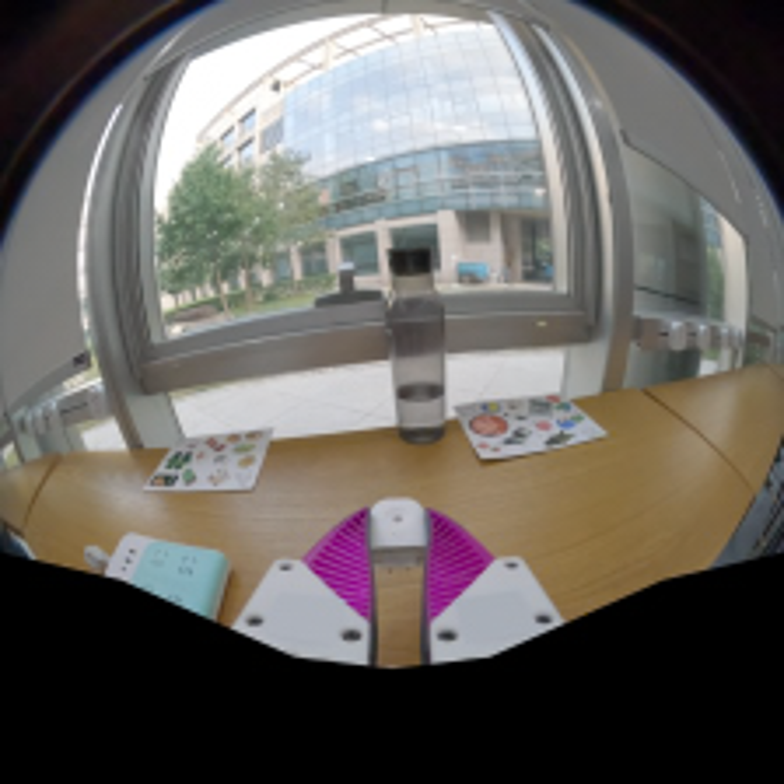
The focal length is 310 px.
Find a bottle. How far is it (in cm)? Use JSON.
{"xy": [414, 313], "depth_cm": 34.9}
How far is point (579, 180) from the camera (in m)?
0.37
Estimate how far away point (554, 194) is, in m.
0.43
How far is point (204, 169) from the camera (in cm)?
36.4
